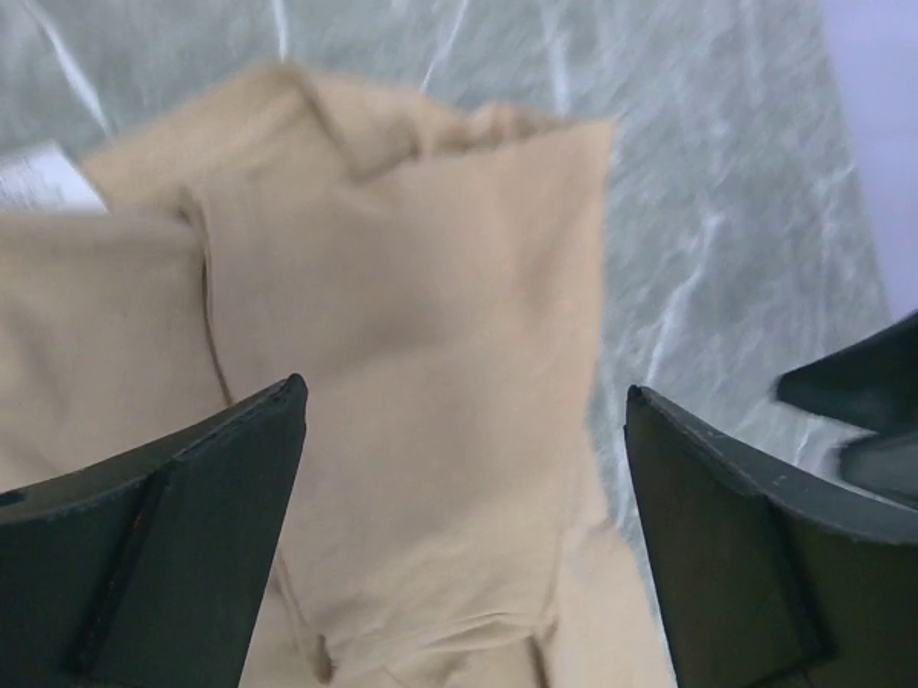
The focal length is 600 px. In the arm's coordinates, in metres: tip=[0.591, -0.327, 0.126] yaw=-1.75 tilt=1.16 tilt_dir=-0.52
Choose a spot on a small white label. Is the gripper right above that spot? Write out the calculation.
Small white label: pixel (39, 176)
Where the gripper would land: (319, 401)
Offset right in the picture ≈ -0.092 m
Offset up in the picture ≈ 0.062 m
Picture right, in the arm's axes = (cos(yaw), sin(yaw)) = (cos(-1.75), sin(-1.75)) = (-0.178, -0.984)
Picture up, in the arm's axes = (-sin(yaw), cos(yaw)) = (0.984, -0.178)
Move = offset right * picture right + offset up * picture up = -0.092 * (-0.178, -0.984) + 0.062 * (0.984, -0.178) = (0.077, 0.079) m
Target = tip + move = (0.591, -0.327) + (0.077, 0.079) = (0.668, -0.248) m
Distance to move = sqrt(0.077^2 + 0.079^2) = 0.110 m
Lined up (within 0.02 m)? 0.110 >= 0.02, so no
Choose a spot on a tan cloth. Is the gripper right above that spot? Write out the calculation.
Tan cloth: pixel (389, 245)
Where the gripper would land: (319, 401)
Offset right in the picture ≈ 0.021 m
Offset up in the picture ≈ 0.062 m
Picture right, in the arm's axes = (cos(yaw), sin(yaw)) = (cos(-1.75), sin(-1.75)) = (-0.178, -0.984)
Picture up, in the arm's axes = (-sin(yaw), cos(yaw)) = (0.984, -0.178)
Move = offset right * picture right + offset up * picture up = 0.021 * (-0.178, -0.984) + 0.062 * (0.984, -0.178) = (0.057, -0.032) m
Target = tip + move = (0.591, -0.327) + (0.057, -0.032) = (0.648, -0.359) m
Distance to move = sqrt(0.057^2 + (-0.032)^2) = 0.065 m
Lined up (within 0.02 m)? 0.065 >= 0.02, so no
